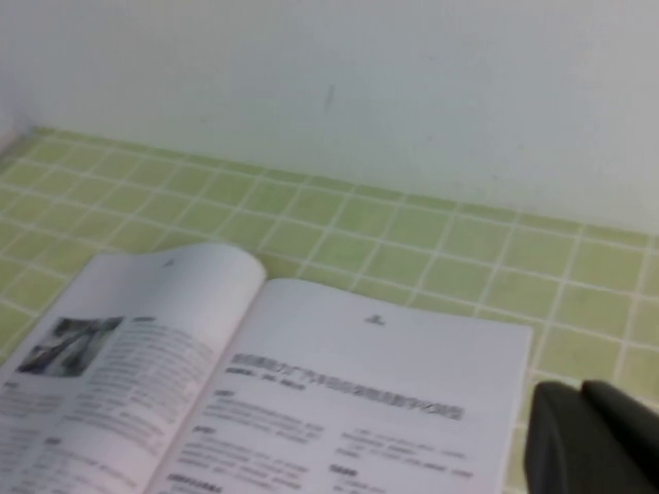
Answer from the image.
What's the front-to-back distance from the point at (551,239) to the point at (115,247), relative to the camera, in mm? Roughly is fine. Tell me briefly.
The gap is 77 millimetres.
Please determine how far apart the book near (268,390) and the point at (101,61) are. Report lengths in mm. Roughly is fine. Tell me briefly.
Straight line: 382 millimetres.
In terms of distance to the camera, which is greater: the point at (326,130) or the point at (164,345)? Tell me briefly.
It would be the point at (326,130).
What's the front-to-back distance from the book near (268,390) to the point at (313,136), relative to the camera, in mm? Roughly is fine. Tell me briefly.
The point at (313,136) is 130 millimetres farther back.
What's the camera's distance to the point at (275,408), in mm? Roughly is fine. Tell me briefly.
Maybe 414 millimetres.
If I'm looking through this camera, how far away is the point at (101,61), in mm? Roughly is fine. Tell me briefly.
I'd say 611 millimetres.
